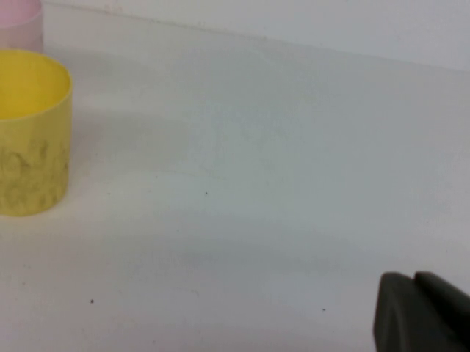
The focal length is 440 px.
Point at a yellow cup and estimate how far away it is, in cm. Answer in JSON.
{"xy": [30, 133], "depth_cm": 24.2}
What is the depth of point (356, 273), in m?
0.309
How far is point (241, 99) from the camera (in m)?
0.449
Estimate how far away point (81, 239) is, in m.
0.289
